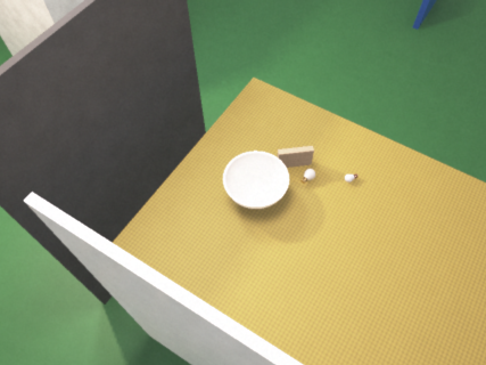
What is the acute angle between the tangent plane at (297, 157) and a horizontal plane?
88°
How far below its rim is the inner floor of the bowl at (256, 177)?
2.6 inches
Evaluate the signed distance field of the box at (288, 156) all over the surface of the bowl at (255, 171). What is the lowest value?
0.5 inches
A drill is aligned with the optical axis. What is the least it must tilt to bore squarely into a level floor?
32°
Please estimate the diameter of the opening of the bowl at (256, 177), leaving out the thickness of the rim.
6.1 inches
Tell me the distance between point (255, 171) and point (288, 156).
3.8 inches
